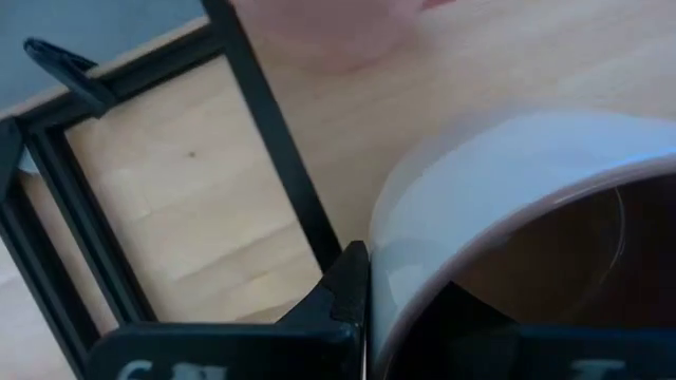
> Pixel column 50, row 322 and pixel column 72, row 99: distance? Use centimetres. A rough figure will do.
20
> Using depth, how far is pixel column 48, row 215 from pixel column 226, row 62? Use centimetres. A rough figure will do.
21
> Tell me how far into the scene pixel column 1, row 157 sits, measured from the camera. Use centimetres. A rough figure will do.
28
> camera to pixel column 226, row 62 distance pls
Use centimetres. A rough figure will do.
30
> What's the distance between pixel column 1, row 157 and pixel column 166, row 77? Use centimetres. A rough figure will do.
15
